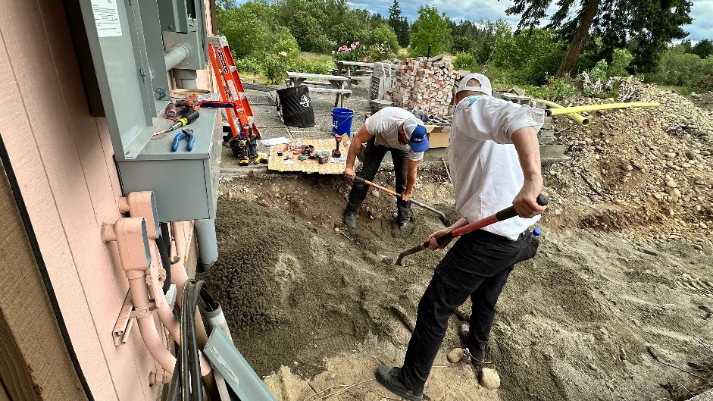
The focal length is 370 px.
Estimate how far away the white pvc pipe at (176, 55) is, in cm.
213.6
